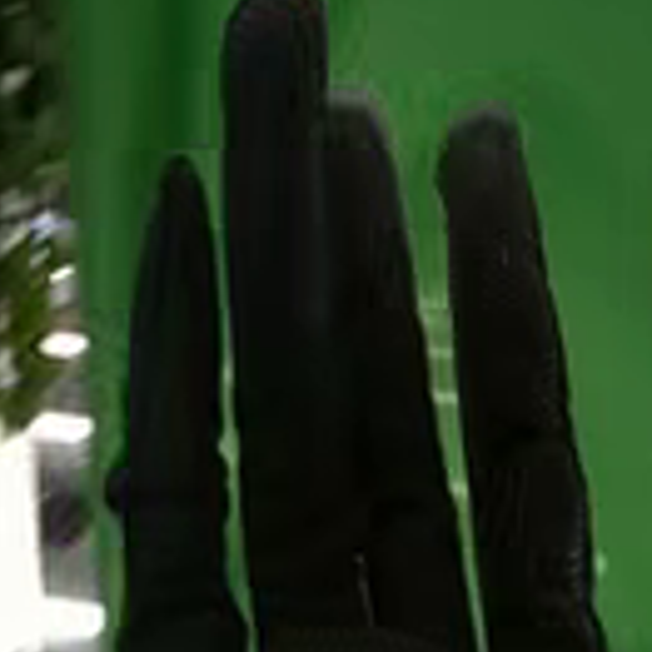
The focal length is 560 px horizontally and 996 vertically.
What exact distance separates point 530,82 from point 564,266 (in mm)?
215

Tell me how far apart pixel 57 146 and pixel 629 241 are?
95.62 inches

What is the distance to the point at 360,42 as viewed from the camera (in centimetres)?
116.1

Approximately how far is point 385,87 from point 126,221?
56.0cm

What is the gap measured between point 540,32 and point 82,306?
975 millimetres

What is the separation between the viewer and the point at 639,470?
3.532 ft

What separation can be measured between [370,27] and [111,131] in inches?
21.42

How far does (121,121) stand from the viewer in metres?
1.211

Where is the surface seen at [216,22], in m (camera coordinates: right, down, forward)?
(-0.226, -0.356, 1.222)

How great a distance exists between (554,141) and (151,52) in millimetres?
830

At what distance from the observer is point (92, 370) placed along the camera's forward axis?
122.6 centimetres

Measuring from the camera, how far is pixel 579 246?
3.509 ft

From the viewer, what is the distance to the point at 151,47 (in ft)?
3.997

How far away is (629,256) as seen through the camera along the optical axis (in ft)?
3.458

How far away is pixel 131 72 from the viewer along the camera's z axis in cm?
120.8

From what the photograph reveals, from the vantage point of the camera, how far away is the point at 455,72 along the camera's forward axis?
112.7 centimetres

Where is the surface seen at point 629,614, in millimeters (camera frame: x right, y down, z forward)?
(634, 339, 1105)

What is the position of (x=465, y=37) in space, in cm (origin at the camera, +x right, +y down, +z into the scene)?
(27.8, -32.2, 111.5)
